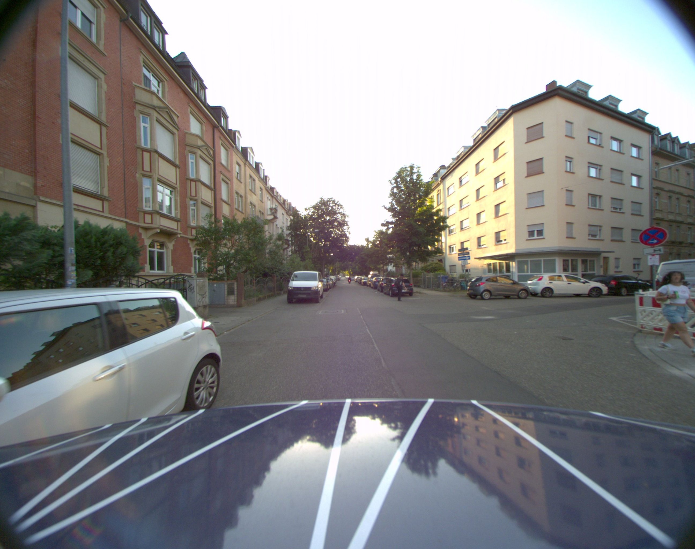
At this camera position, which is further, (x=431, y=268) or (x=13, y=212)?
(x=431, y=268)

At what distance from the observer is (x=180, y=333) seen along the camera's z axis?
2716mm

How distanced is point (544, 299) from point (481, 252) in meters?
13.7

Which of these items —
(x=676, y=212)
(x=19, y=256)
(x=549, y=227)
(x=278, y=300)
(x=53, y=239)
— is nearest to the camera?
(x=19, y=256)

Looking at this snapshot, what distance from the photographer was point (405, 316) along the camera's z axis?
956 centimetres

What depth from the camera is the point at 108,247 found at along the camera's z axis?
17.9 feet

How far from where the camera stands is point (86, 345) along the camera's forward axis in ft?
5.87

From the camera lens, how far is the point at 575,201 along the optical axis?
20.8 metres

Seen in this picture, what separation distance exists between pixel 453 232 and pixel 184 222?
34.1m

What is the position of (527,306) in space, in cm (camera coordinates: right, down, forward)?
(856, 142, 1170)

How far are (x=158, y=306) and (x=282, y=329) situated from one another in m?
5.33

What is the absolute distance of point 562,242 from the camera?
66.2 feet

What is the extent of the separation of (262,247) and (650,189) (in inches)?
1549

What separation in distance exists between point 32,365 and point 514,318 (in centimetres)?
1109

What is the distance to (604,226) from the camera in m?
22.5

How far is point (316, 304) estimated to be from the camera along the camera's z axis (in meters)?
14.7

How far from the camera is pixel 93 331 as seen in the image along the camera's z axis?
190 cm

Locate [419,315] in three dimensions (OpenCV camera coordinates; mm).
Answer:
(2795, 1538, 9702)

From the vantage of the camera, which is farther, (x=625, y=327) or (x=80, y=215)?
(x=80, y=215)

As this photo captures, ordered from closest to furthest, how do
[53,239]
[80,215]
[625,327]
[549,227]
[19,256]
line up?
[19,256] < [53,239] < [625,327] < [80,215] < [549,227]

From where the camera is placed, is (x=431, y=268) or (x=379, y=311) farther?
(x=431, y=268)

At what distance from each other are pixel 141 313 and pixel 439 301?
590 inches

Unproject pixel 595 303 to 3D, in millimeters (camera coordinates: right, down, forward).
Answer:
(12837, 1345, 12697)
